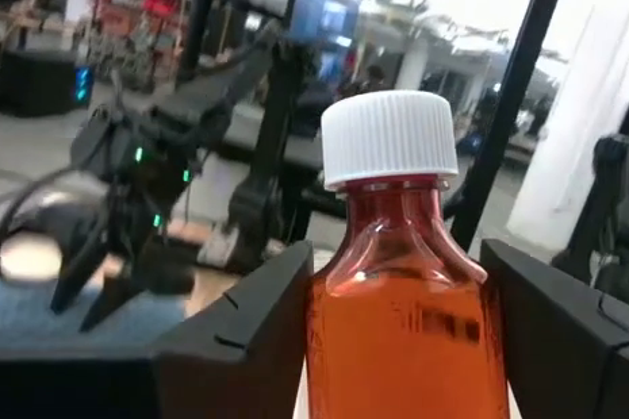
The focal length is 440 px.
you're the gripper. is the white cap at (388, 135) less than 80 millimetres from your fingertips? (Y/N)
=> Y
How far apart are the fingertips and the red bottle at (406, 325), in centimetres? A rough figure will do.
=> 3 centimetres, roughly.
